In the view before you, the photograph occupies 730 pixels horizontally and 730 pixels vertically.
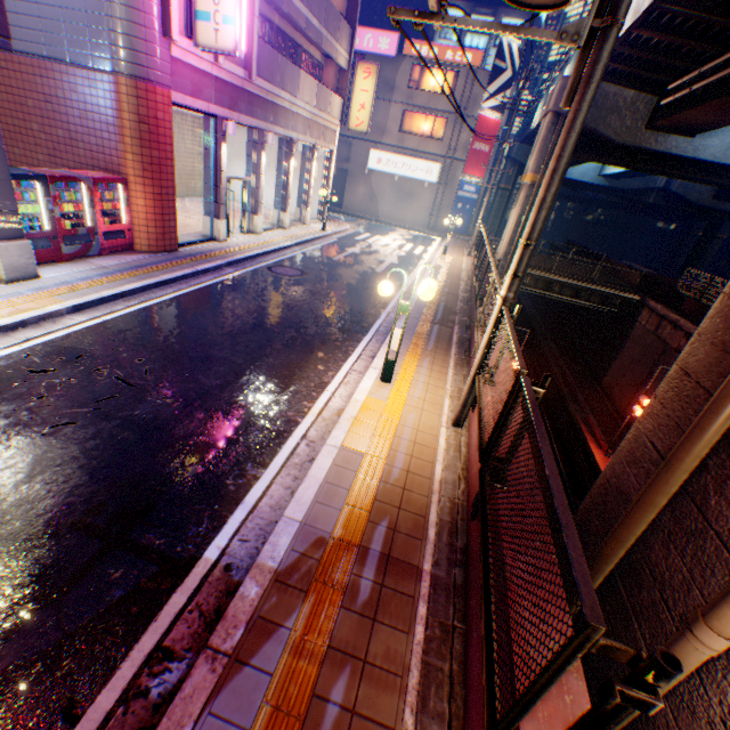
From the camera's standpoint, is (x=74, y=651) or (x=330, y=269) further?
(x=330, y=269)

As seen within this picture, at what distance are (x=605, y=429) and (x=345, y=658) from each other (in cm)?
2130

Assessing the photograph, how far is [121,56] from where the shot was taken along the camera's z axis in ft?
30.4

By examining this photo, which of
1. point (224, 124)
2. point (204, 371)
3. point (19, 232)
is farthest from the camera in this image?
point (224, 124)

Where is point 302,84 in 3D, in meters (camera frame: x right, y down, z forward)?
(-2.83, -12.75, 16.62)

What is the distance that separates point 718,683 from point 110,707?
438 cm

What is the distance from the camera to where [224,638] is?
3.04 meters

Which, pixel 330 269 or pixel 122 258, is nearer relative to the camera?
pixel 122 258

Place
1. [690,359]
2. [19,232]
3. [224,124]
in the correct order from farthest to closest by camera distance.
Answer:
[224,124] → [19,232] → [690,359]

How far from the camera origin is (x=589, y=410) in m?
21.4

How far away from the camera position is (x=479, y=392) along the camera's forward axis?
17.4 ft

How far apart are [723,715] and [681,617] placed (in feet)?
2.02

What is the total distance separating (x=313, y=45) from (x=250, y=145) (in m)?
8.08

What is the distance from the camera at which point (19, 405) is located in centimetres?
517

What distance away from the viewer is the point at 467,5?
153ft

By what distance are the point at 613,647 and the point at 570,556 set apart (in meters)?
0.33

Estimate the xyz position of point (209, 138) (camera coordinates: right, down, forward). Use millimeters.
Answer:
(-5572, -8103, 13062)

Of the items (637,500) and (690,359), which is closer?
(637,500)

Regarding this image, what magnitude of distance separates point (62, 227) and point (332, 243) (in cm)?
1266

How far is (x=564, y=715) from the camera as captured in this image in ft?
7.15

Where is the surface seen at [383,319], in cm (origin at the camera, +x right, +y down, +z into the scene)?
(57, -136, 1104)

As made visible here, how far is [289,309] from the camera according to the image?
1029 cm

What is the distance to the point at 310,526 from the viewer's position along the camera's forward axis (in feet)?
13.5
